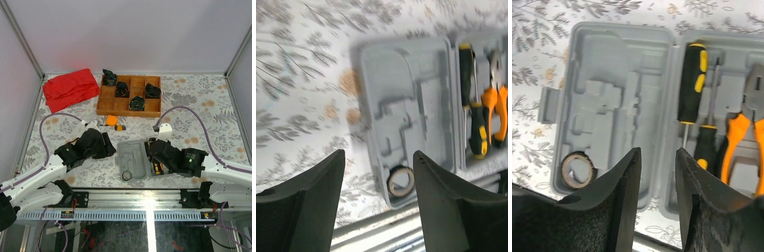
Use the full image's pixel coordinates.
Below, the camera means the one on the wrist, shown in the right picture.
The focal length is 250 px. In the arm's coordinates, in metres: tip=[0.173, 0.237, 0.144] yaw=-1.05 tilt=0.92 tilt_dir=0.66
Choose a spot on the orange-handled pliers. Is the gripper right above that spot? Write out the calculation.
Orange-handled pliers: pixel (763, 134)
Spot straight below the gripper: (682, 143)
Gap right in the picture ≈ 0.082 m
Gap up in the picture ≈ 0.011 m
Picture right, in the arm's axes = (cos(yaw), sin(yaw)) = (cos(-1.05), sin(-1.05)) = (0.498, -0.867)
Picture up, in the arm's axes = (-sin(yaw), cos(yaw)) = (0.867, 0.498)
Move = gap right * picture right + gap up * picture up = 0.082 * (0.498, -0.867) + 0.011 * (0.867, 0.498) = (0.050, -0.066) m
Goal = tip + move = (0.173, 0.237) + (0.050, -0.066) = (0.223, 0.171) m
Distance to move = sqrt(0.050^2 + (-0.066)^2) = 0.083 m
Lined up (within 0.02 m)? 0.083 >= 0.02, so no
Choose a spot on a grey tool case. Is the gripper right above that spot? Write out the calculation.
Grey tool case: pixel (612, 62)
Spot straight below the gripper: (682, 143)
Gap right in the picture ≈ -0.081 m
Gap up in the picture ≈ 0.096 m
Picture right, in the arm's axes = (cos(yaw), sin(yaw)) = (cos(-1.05), sin(-1.05)) = (0.498, -0.867)
Picture up, in the arm's axes = (-sin(yaw), cos(yaw)) = (0.867, 0.498)
Move = gap right * picture right + gap up * picture up = -0.081 * (0.498, -0.867) + 0.096 * (0.867, 0.498) = (0.043, 0.118) m
Goal = tip + move = (0.173, 0.237) + (0.043, 0.118) = (0.216, 0.355) m
Distance to move = sqrt(0.043^2 + 0.118^2) = 0.126 m
Lined up (within 0.02 m)? 0.126 >= 0.02, so no
